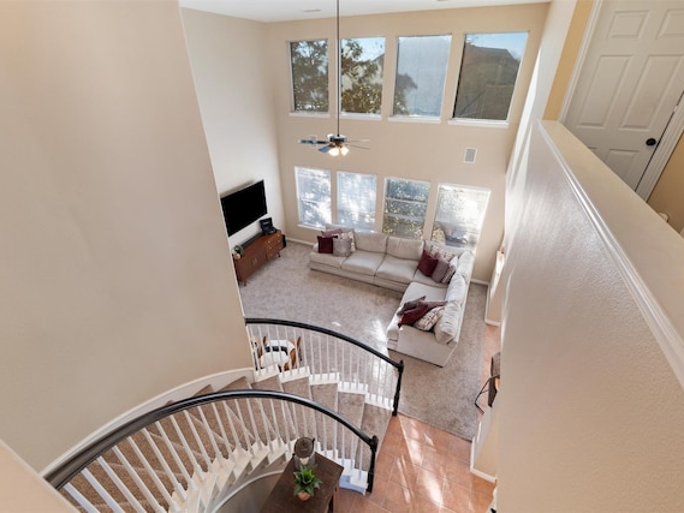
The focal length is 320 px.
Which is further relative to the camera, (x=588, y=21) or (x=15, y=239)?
(x=588, y=21)

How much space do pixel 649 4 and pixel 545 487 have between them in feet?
12.1

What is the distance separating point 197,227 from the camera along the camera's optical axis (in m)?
2.55

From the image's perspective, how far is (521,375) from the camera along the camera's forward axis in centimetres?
178

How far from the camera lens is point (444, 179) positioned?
19.9ft

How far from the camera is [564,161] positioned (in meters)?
1.69

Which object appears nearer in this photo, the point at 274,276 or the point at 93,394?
the point at 93,394

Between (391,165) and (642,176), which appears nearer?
(642,176)

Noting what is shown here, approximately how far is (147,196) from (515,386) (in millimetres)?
2583

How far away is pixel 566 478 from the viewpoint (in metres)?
0.93

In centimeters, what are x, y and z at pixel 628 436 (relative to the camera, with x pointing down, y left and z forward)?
(38, -60, 68)

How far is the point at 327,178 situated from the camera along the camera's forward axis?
7238 mm

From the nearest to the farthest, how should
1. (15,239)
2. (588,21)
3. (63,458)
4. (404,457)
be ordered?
(15,239), (63,458), (588,21), (404,457)

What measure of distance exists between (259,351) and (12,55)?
3.25 meters

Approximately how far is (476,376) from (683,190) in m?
3.09

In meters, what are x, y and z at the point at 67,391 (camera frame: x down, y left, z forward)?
(0.81, 1.65, 1.95)

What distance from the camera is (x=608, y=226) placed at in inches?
39.5

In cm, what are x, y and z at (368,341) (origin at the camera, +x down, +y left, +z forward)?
(137, -43, 520)

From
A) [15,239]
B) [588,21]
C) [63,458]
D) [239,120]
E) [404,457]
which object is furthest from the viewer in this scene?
[239,120]

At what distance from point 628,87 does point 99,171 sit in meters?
4.20

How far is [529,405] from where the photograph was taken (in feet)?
4.86

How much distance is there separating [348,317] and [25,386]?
4.39 m

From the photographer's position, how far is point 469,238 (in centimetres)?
651
